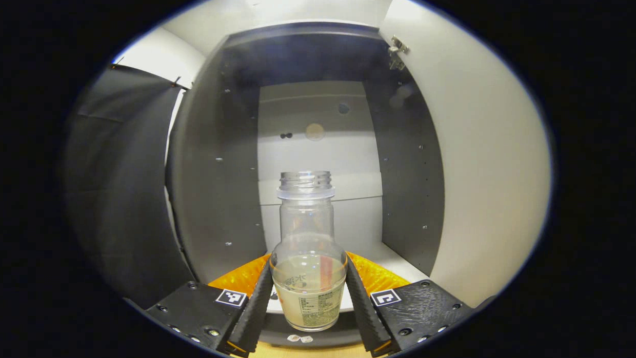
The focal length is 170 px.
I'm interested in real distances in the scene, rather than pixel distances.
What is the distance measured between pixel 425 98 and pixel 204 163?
355 millimetres

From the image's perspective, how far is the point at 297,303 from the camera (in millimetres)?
86

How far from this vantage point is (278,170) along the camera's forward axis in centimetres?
43.5

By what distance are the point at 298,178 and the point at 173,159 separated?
0.17 metres

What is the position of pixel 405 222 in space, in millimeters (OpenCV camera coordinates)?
(184, 101, 296)

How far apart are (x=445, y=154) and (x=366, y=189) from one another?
27.0cm

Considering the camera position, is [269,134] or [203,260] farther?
[269,134]

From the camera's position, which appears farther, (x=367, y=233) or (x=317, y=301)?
(x=367, y=233)

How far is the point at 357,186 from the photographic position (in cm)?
43.3

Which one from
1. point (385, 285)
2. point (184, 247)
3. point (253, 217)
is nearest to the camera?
point (385, 285)

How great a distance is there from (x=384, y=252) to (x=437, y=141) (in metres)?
0.32

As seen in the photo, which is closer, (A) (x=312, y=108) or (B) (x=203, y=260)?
(B) (x=203, y=260)

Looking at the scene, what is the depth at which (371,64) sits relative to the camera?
1.078 feet

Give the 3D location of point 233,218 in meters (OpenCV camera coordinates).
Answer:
(-0.157, 0.083, 0.268)

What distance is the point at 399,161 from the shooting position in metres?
0.32

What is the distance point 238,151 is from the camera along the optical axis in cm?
31.5

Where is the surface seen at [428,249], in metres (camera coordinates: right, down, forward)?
(0.187, 0.131, 0.206)

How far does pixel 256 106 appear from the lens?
42.3cm

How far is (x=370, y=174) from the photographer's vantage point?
43.6 centimetres

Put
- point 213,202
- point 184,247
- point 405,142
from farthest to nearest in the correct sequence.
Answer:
point 405,142 > point 213,202 > point 184,247

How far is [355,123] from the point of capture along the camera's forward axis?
0.46 meters

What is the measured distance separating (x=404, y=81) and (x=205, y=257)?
46.8cm

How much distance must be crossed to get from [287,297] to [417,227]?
0.863ft
